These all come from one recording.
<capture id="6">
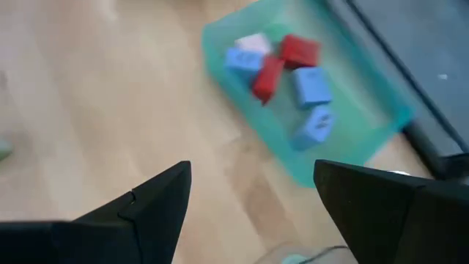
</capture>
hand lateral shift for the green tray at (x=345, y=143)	15.8 centimetres right
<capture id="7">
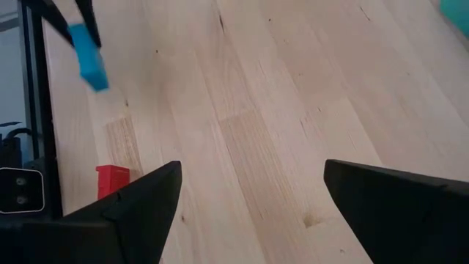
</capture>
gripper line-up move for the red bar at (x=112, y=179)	12.5 centimetres left, 6.6 centimetres down
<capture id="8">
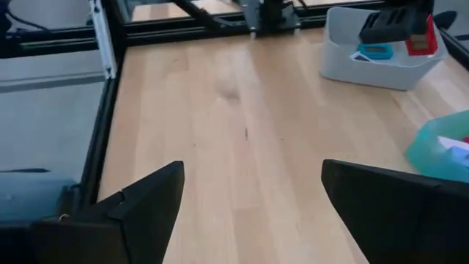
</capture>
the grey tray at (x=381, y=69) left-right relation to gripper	Right
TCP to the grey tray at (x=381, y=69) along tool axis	34.2 centimetres
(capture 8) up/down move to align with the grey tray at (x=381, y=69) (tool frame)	0.8 centimetres up
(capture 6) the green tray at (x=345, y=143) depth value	36.0 centimetres
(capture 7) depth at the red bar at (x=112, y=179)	22.3 centimetres
